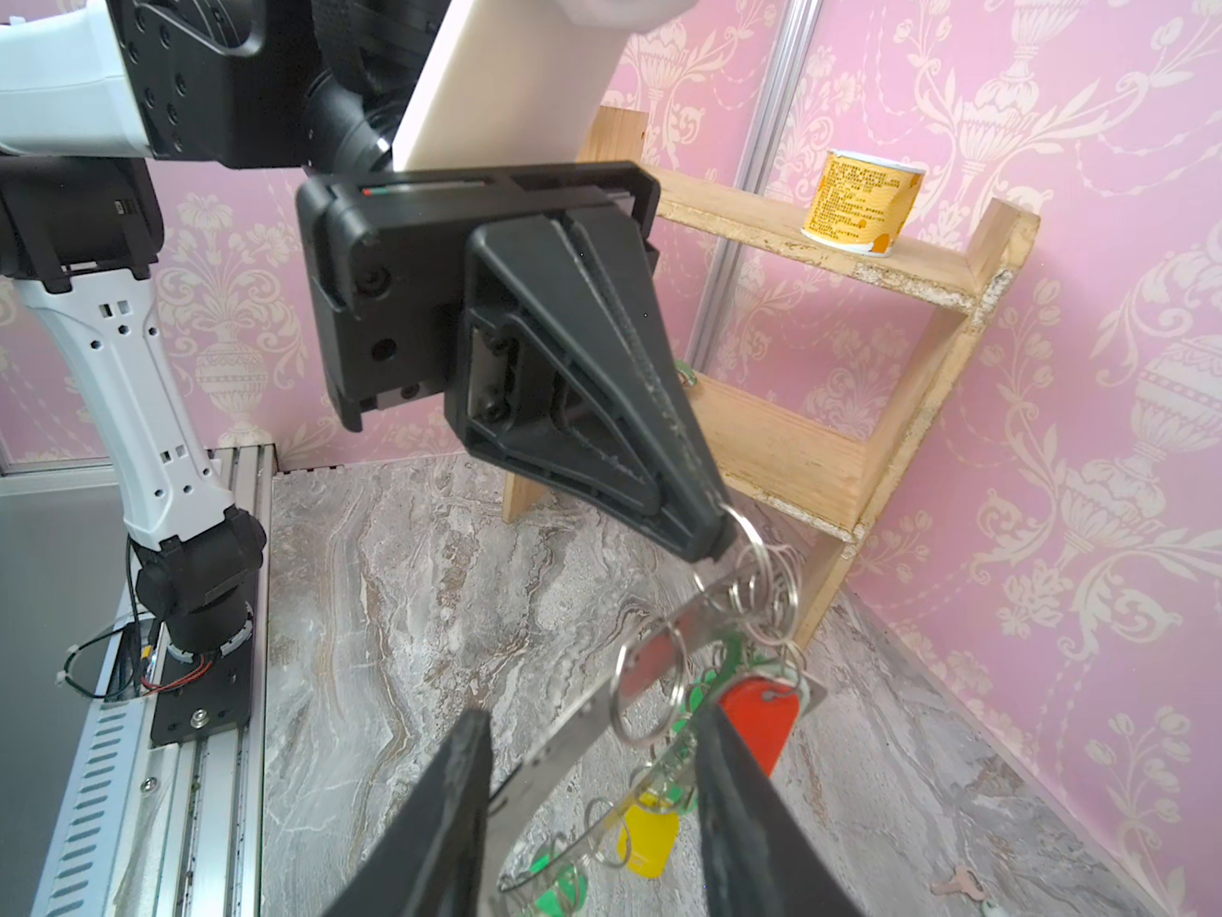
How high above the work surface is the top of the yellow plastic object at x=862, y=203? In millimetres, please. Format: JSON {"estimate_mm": 488}
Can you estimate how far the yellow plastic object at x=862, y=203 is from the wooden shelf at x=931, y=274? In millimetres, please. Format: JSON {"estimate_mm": 74}
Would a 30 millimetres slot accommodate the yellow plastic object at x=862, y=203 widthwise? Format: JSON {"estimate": false}
